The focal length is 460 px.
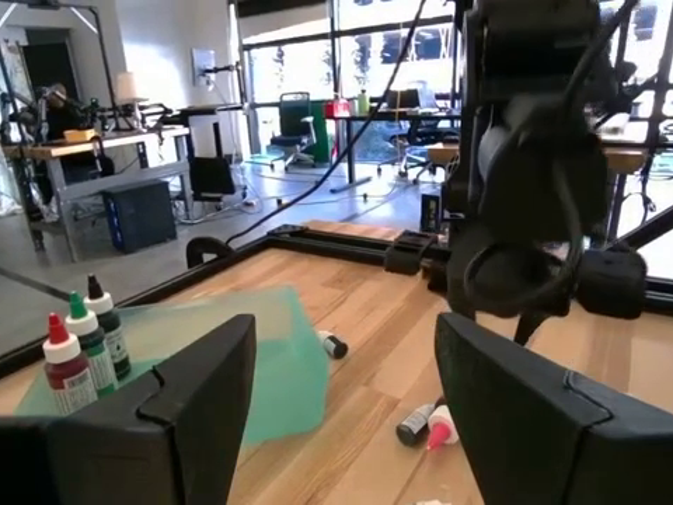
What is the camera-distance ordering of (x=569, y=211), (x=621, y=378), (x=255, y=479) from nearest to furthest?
(x=569, y=211)
(x=255, y=479)
(x=621, y=378)

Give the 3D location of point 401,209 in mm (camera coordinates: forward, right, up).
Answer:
(3832, 534, 354)

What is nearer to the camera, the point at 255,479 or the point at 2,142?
the point at 255,479

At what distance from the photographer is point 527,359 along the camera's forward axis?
8.0cm

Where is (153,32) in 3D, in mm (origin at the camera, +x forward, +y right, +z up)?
(4327, -1792, 2146)

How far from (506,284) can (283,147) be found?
5.353 meters

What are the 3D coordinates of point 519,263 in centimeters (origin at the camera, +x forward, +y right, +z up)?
(28.6, 11.2, -0.7)

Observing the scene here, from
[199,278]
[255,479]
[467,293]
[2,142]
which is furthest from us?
[2,142]

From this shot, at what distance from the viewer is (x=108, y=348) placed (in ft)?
1.459

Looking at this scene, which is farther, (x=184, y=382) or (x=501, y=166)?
(x=501, y=166)

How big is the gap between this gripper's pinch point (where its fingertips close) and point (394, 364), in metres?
0.404

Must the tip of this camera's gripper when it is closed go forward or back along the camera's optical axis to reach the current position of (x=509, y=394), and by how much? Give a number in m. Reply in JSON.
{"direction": "back", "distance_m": 0.035}

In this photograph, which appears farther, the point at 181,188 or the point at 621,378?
the point at 181,188

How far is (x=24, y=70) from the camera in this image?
3.481 meters

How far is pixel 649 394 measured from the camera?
0.436m

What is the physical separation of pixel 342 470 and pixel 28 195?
3.841 meters

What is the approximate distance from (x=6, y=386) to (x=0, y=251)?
3.864 meters

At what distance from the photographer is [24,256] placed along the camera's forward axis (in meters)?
3.382

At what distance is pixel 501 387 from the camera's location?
7.7 centimetres

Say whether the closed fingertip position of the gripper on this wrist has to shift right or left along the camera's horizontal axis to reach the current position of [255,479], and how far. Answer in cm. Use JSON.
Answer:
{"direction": "left", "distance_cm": 6.7}

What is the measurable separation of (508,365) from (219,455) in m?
0.052

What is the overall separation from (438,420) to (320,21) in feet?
17.062

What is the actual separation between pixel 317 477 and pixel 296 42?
17.513 ft

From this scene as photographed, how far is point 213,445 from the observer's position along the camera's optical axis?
0.074 metres

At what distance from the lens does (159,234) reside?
135.35 inches

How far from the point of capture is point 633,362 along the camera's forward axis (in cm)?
48.5

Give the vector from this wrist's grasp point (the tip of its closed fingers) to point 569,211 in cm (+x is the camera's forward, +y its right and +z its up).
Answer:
(13.1, 11.7, 4.1)
